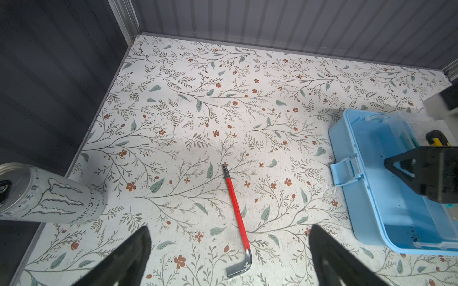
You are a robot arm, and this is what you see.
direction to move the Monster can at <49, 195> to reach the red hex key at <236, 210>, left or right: right
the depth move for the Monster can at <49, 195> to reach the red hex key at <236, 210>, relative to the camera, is farther
